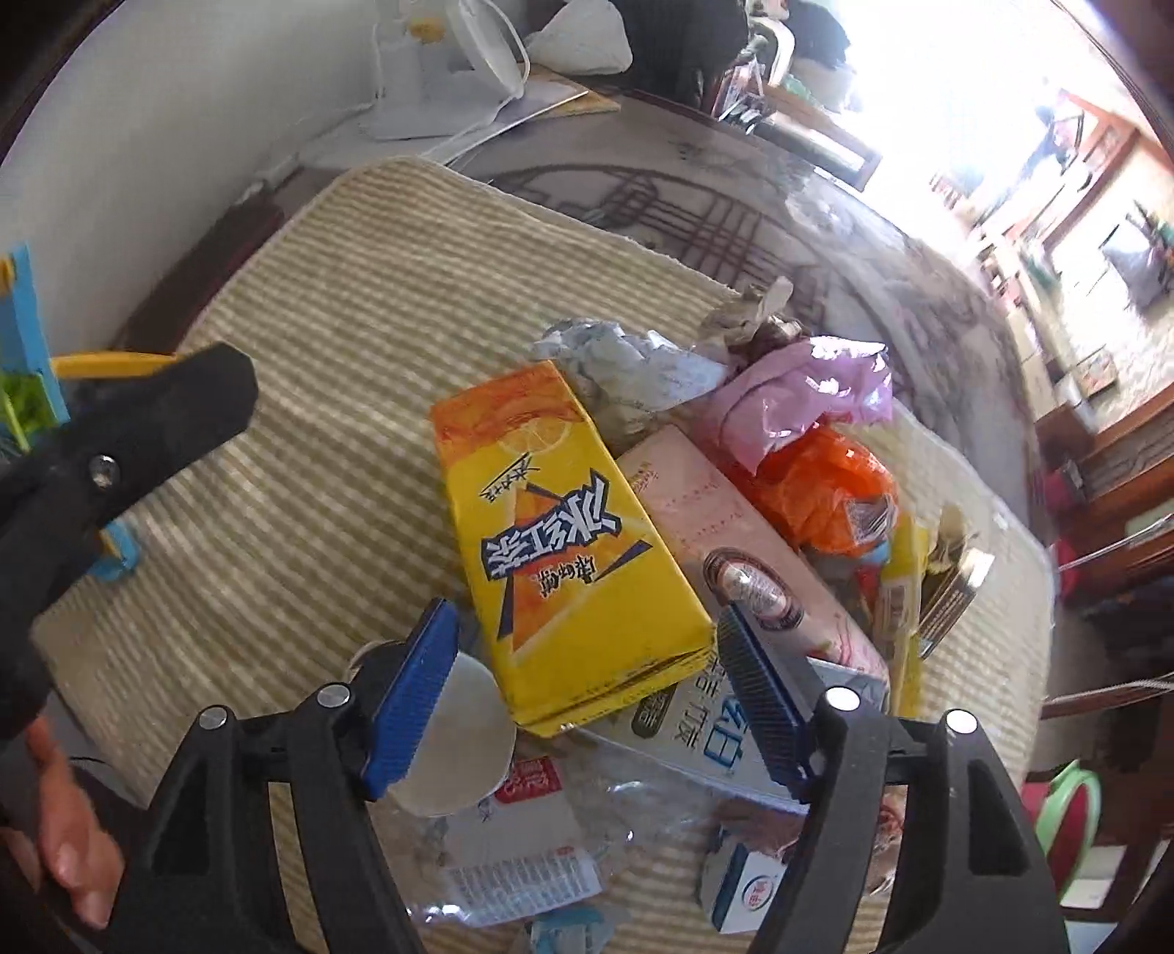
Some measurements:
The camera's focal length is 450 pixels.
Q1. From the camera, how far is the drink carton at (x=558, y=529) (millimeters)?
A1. 131 millimeters

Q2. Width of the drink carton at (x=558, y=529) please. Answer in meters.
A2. 0.056 meters

